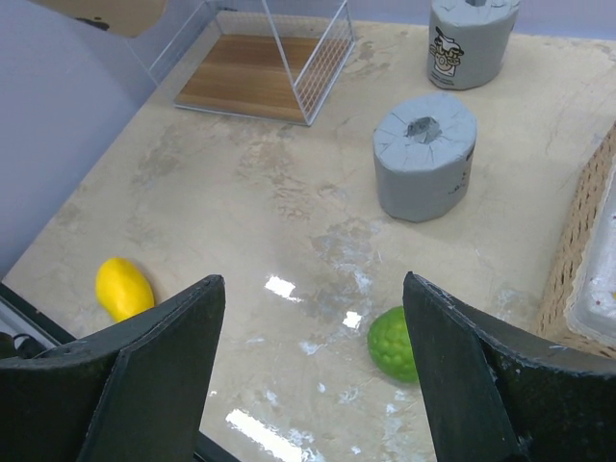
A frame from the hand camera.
Operator: The spot at pixel <469, 410> — depth in cm? No need to be exact. Tell me briefly.
Robot: 9 centimeters or so.
Operator: is the spot at pixel <493, 153> behind the spot at pixel <441, 116> depth-wise
(Y/N)
Robot: Y.
Operator: In this picture, how far from the camera is the spot at pixel <259, 275> in cm? No need to be exact. Tell me briefly.
Robot: It's about 51 centimeters away.
Operator: Camera distance of the round green fruit located at <393, 342> in cm? No need to be exact. Tell me briefly.
Robot: It's about 36 centimeters away.
Operator: Pick the nearer of the spot at pixel <167, 404> and the spot at pixel <496, 116>. Tell me briefly.
Robot: The nearer one is the spot at pixel <167, 404>.
Operator: If you stretched a string from the round green fruit located at <393, 342> straight to the spot at pixel <170, 212>, how long would it be in cm? No need to be exact. Tell me briefly.
Robot: It's about 41 centimeters.
Operator: What distance is the spot at pixel <170, 212> from the camera at in cm? No need to be exact. Tell me briefly.
Robot: Looks like 60 centimeters.
